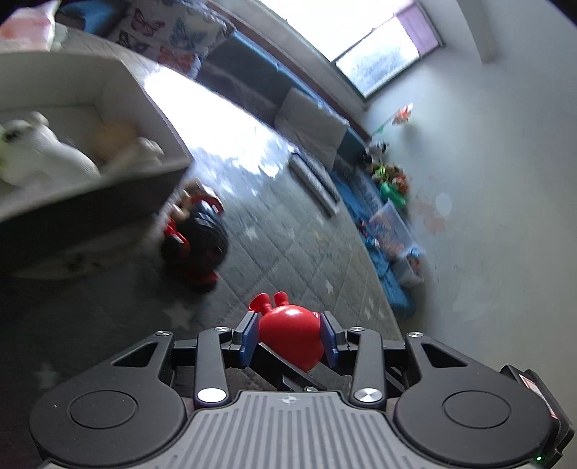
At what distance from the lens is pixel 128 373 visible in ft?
0.202

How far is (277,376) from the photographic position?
13.8 cm

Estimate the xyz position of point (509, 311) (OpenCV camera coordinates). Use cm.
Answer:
(145.9, 38.8, 131.8)

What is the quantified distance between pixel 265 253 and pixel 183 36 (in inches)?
58.27

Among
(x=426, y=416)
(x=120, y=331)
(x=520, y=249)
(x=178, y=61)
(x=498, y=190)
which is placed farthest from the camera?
(x=498, y=190)

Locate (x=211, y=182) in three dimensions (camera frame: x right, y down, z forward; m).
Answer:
(-0.101, -0.090, 0.322)

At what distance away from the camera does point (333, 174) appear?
6.902 ft

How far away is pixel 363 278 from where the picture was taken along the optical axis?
0.510 meters

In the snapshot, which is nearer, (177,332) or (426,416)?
(426,416)

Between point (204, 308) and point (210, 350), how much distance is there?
0.141m

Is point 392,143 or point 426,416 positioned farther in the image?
point 392,143

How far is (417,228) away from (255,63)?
5.708ft

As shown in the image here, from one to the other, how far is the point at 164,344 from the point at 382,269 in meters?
1.674

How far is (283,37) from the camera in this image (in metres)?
1.853

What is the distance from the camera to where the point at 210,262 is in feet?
0.673

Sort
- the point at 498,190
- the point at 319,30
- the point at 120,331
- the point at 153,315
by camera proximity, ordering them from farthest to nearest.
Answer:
the point at 319,30 → the point at 498,190 → the point at 153,315 → the point at 120,331

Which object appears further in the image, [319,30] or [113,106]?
[319,30]

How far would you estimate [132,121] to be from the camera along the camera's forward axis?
21.1 centimetres

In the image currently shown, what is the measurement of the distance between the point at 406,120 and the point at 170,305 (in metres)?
2.658

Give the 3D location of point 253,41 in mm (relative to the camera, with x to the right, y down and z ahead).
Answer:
(-298, -1682, 1617)

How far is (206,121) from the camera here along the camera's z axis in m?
0.403

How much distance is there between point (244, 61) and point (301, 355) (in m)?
1.879

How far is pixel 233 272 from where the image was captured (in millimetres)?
265
